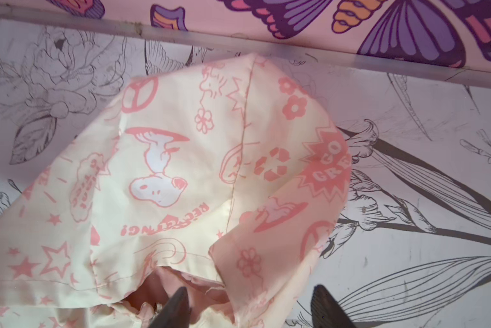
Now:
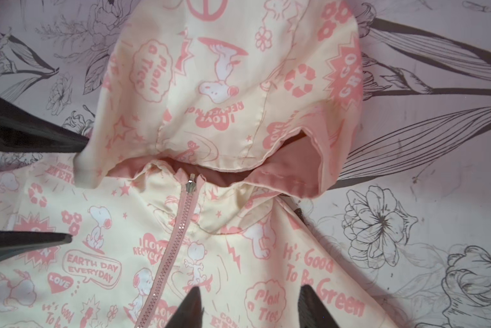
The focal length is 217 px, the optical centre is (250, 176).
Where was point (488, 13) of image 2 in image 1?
[483, 156]
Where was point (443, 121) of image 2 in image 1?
[447, 266]
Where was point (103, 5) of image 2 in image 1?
[46, 47]
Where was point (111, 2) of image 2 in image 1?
[58, 46]
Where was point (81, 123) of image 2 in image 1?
[4, 205]
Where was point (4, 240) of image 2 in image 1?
moved
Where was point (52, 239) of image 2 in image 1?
moved
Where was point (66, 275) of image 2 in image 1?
out of view
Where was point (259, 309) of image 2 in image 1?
out of view
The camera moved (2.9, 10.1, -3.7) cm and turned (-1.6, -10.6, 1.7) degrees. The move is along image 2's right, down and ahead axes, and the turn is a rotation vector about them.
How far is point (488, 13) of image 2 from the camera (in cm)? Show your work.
Same point in image 1: (483, 156)
Lens distortion: small, but non-square pixels can throw off triangulation
Depth by eye ≈ 18.3 cm
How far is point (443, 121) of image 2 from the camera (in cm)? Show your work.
Same point in image 1: (447, 266)
Lens distortion: small, but non-square pixels can throw off triangulation
Depth by eye ≈ 18.2 cm
